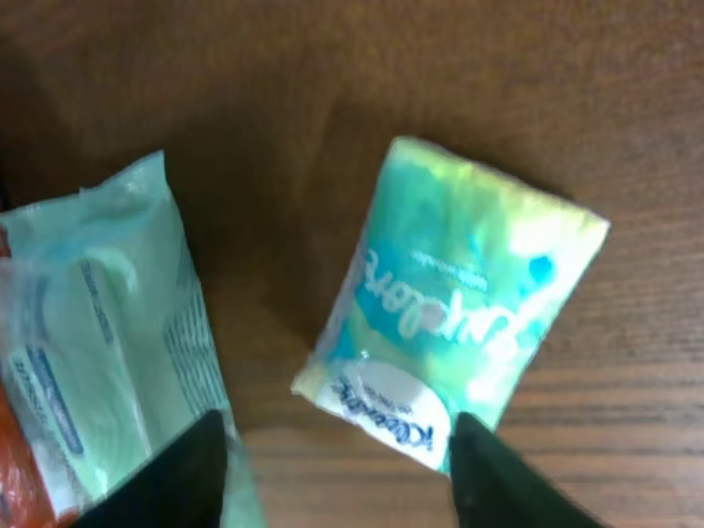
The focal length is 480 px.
Which side of the frame, right or left, holds the teal packet @ <478, 248>?
=> Right.
If the arm adds an item to the left end of the row formed by the small pale green plastic packet @ <87, 307> and the teal packet @ <478, 248>, which one does it go next to, the small pale green plastic packet @ <87, 307> or the teal packet @ <478, 248>?
=> The small pale green plastic packet.
